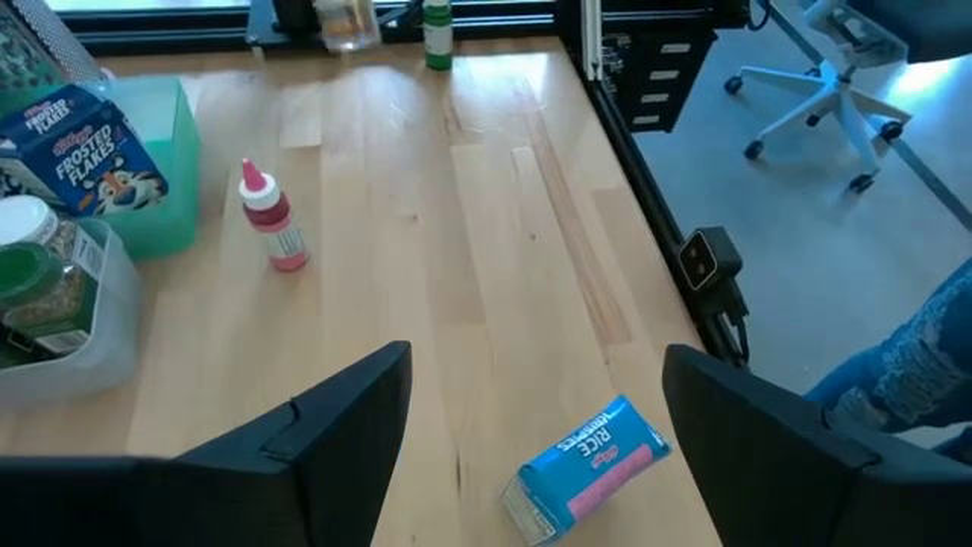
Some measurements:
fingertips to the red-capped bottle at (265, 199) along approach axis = 0.283 m.
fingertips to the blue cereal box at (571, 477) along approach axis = 0.101 m.
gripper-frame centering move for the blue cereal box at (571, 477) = 0.030 m right / 0.123 m down.
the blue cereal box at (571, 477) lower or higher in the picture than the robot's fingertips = Lower.
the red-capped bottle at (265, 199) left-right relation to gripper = Left.
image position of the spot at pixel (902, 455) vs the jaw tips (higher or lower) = Lower.
